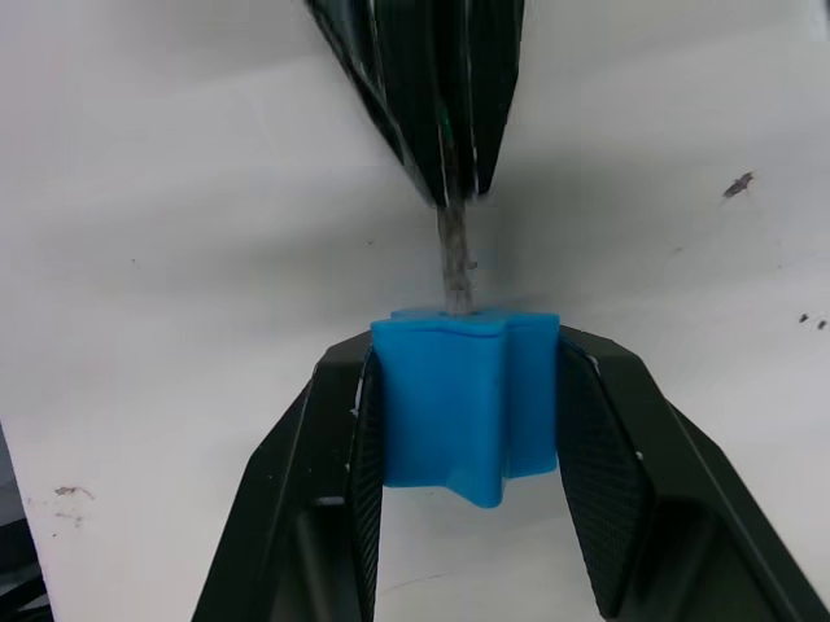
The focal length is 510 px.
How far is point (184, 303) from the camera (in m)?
0.11
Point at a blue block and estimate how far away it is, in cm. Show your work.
Pixel: (462, 403)
Edge pixels: (463, 496), (466, 316)
Size in the image = sqrt((466 - 463)**2 + (496 - 316)**2) = 180 px
True size ~ 2.8 cm
Depth = focal length * true size / size in the image = 510 * 2.8 / 180 = 7.9 cm
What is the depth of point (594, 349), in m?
0.08
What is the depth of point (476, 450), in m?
0.08
